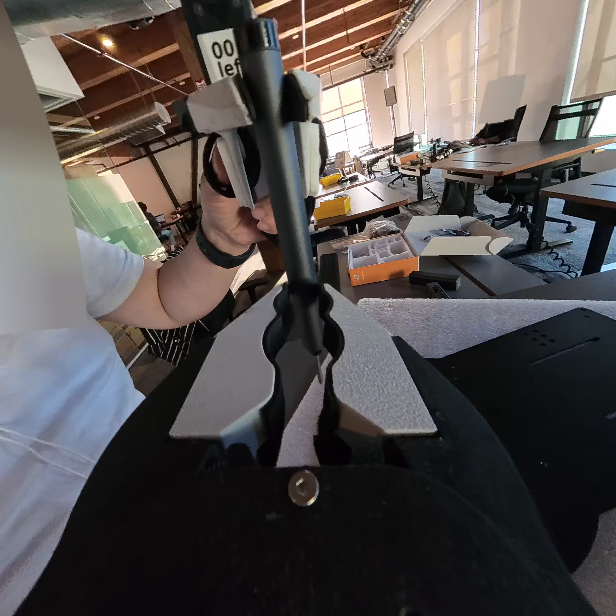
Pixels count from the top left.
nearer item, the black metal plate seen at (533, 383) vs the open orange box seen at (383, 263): black metal plate
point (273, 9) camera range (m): 4.033
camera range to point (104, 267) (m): 0.325
